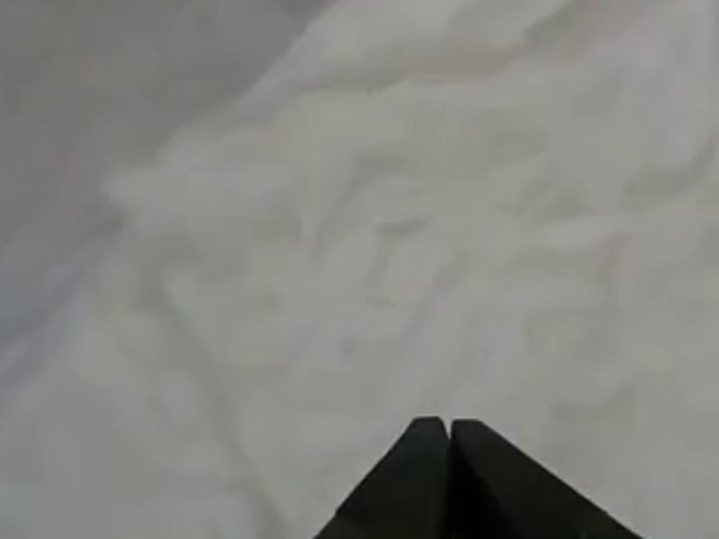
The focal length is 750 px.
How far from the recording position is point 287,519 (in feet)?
0.552

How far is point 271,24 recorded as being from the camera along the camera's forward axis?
0.207 metres

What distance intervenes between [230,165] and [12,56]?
0.193 ft

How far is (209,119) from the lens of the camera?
0.195 metres

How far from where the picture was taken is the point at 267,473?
17.0 centimetres

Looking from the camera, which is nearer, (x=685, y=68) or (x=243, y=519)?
(x=243, y=519)

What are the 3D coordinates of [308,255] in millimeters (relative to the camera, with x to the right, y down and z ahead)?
(-13, -3, 189)

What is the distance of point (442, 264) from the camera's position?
19.6cm

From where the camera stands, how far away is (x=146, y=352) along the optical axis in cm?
17.4

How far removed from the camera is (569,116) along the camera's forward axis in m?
0.218

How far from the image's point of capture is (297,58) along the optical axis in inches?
8.10

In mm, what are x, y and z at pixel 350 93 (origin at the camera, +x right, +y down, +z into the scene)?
(-2, -47, 206)

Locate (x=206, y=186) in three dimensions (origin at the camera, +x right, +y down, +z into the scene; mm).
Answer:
(-38, -20, 189)

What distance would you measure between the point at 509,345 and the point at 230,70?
0.102 metres

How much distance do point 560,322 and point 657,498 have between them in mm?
52

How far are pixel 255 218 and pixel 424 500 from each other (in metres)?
0.123

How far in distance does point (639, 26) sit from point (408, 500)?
0.668 ft

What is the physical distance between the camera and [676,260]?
21.1 cm

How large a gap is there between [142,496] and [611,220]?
0.143m
